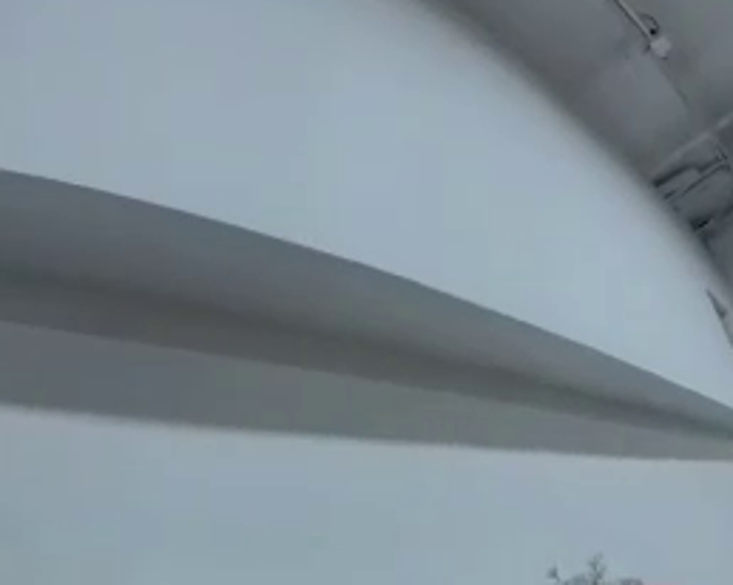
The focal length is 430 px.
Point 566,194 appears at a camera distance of 1115 millimeters.
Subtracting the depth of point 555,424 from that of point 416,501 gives -255 millimeters.
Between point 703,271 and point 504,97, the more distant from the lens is point 703,271.
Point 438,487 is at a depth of 571 millimeters.
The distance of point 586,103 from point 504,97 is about 1042 millimeters.
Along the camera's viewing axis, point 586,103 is 1983 millimeters out.
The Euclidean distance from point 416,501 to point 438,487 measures 49 millimeters.
